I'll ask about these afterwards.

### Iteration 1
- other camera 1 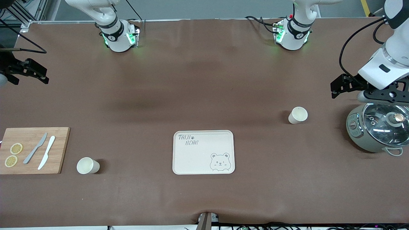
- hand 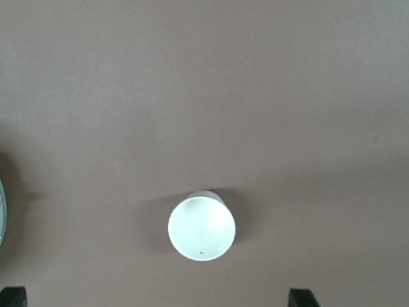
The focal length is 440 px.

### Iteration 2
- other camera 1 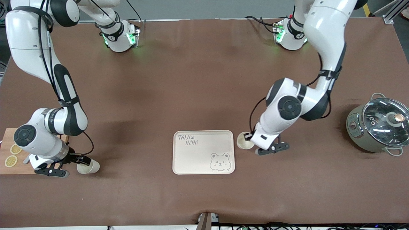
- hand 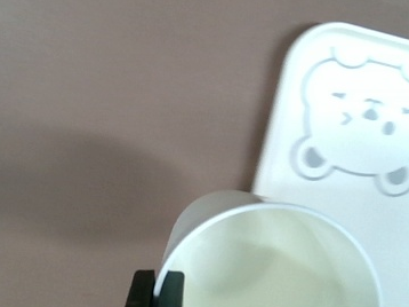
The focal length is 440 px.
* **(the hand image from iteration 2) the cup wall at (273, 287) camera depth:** 22 centimetres
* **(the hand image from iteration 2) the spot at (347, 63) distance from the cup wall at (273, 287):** 16 centimetres
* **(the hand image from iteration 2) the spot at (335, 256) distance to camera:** 19 centimetres
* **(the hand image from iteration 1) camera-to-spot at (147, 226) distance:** 60 centimetres
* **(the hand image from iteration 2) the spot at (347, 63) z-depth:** 29 centimetres
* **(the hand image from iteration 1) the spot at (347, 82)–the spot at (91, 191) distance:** 37 centimetres
